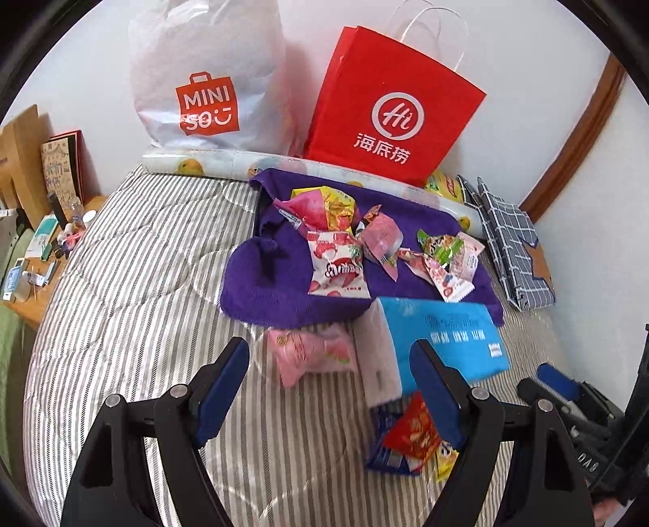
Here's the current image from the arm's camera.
Operator: Measure how much further back point (320, 150) is relative to point (171, 315).
Robot: 182 mm
Operator: does point (363, 358) exceed 100 mm in distance from the camera
Answer yes or no.
Robot: yes
Operator: How far back from the lens is point (363, 194)?
Robot: 366 mm
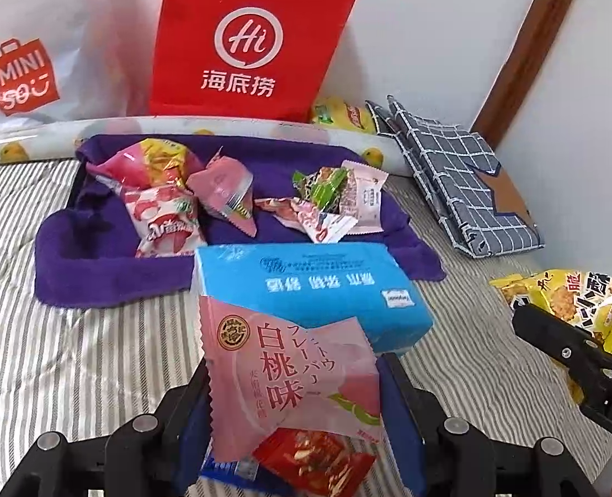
Operator: Measure how much further back point (441, 109) is relative to point (491, 315).
Robot: 309 mm
Operator: does point (472, 247) exceed 800 mm in distance from the camera
Answer yes or no.
Robot: no
Operator: How far back from the lens is point (422, 53)?
Robot: 550 mm
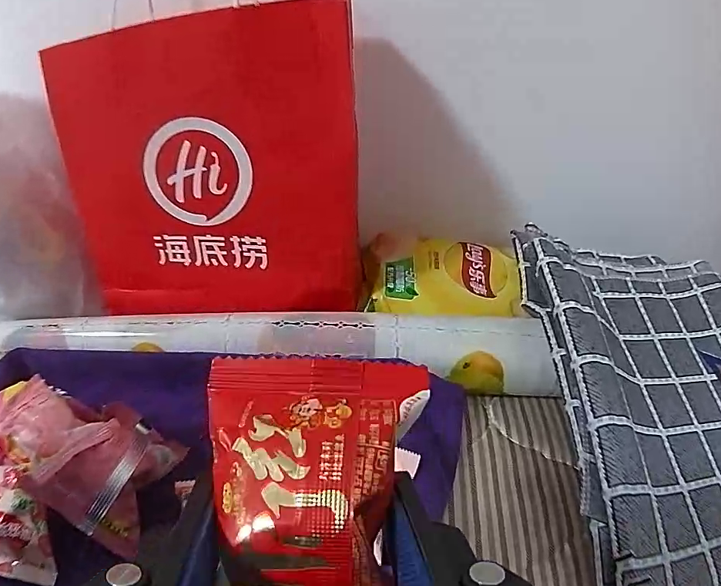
Operator: does point (72, 13) exceed 210 mm in distance from the camera
Answer yes or no.
Robot: yes
Operator: How far back from the lens is point (86, 459)?
Robot: 212 mm
